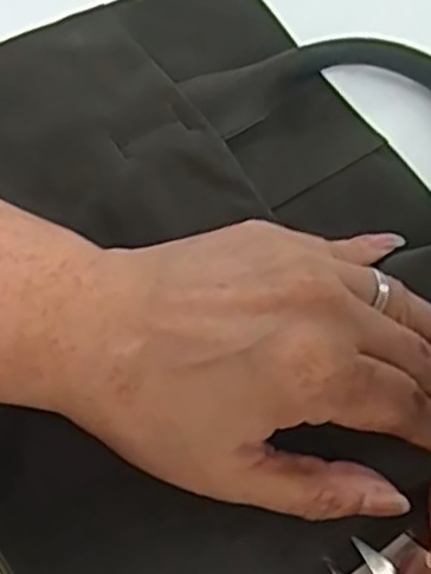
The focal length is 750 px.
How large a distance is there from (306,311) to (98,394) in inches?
2.63

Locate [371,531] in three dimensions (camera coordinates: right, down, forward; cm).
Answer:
(5.2, 8.2, 25.0)

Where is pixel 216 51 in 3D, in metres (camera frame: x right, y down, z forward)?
(-0.001, -0.101, 0.339)

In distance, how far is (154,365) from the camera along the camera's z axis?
0.222 meters

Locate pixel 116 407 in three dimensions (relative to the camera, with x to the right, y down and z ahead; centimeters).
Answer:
(-3.0, 3.7, 22.6)

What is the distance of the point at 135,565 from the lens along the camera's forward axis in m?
0.235

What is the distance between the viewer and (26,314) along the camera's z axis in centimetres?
21.8

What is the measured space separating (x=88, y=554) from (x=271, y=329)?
9.5cm

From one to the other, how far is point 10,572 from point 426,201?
214 millimetres

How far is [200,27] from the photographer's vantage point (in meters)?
0.346

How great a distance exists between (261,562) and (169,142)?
16.6 cm

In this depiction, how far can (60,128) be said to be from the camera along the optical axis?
304mm

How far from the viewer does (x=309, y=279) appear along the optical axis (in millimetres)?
230

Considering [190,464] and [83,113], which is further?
[83,113]

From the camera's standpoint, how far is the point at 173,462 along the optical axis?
0.762 feet

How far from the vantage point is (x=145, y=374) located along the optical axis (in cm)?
22.3

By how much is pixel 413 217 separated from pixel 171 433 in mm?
143

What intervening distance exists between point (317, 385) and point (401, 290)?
68 mm

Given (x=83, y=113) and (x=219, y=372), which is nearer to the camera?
(x=219, y=372)

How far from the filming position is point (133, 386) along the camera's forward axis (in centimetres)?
22.3
